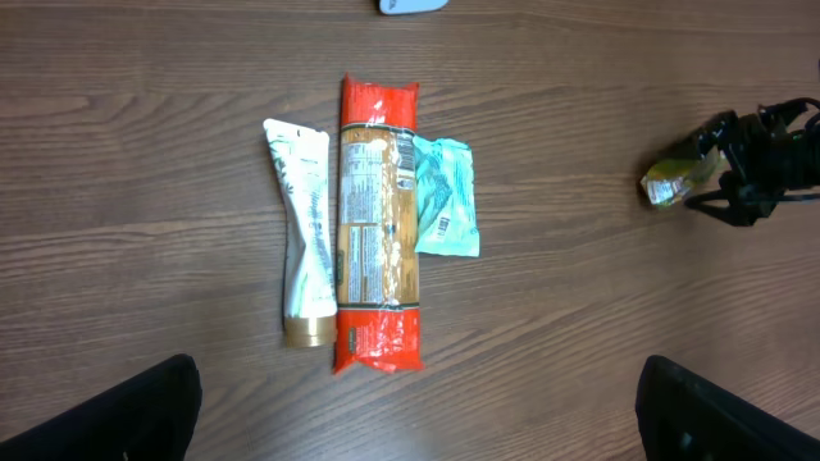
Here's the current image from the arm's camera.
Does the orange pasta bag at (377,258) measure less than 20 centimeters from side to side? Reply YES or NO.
YES

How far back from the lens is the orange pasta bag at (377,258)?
Around 40.5 centimeters

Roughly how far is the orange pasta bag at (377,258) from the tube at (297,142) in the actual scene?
Around 13.4 centimeters

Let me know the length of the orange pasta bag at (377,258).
Around 28.4 centimeters

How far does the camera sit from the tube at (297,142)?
Around 39.7 centimeters

